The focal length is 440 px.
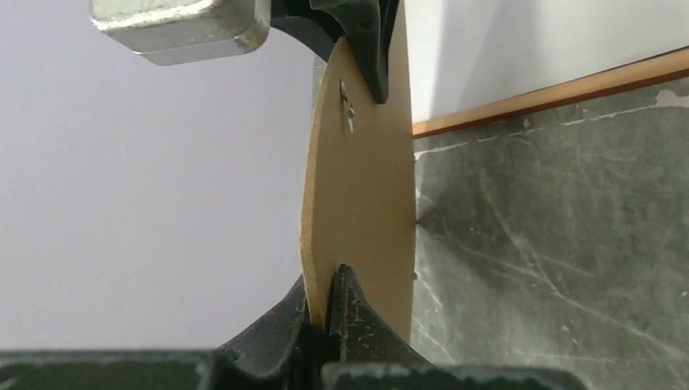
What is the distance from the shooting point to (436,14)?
0.58 metres

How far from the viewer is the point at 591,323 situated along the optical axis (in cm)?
37.5

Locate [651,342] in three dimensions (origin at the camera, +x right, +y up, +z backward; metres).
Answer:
(0.245, -0.118, -0.337)

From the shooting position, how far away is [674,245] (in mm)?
331

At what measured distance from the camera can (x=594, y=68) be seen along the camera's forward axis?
397mm

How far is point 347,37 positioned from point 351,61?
0.01 m

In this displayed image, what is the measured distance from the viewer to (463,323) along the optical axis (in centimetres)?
49.1

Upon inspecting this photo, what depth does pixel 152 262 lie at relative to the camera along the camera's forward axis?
662 mm

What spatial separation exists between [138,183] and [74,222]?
3.96 inches

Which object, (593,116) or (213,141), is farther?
(213,141)

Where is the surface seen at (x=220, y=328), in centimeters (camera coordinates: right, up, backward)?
(-20.3, -21.9, -71.0)

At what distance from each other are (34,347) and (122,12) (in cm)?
63.4

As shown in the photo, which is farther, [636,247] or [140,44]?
[636,247]

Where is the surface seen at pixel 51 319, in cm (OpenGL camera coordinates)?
(-39.6, -16.8, -58.6)

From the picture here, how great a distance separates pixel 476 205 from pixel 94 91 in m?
0.55

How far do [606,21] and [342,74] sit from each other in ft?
1.07

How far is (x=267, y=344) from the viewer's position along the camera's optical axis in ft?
0.25

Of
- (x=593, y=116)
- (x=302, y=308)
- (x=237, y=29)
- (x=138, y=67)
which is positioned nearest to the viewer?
(x=302, y=308)

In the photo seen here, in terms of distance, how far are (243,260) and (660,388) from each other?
0.59 m

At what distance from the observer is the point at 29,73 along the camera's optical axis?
0.60m

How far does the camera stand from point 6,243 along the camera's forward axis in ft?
1.86

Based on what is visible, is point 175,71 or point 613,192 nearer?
point 613,192

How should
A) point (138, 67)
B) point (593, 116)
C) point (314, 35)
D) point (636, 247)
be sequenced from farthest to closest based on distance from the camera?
1. point (138, 67)
2. point (593, 116)
3. point (636, 247)
4. point (314, 35)
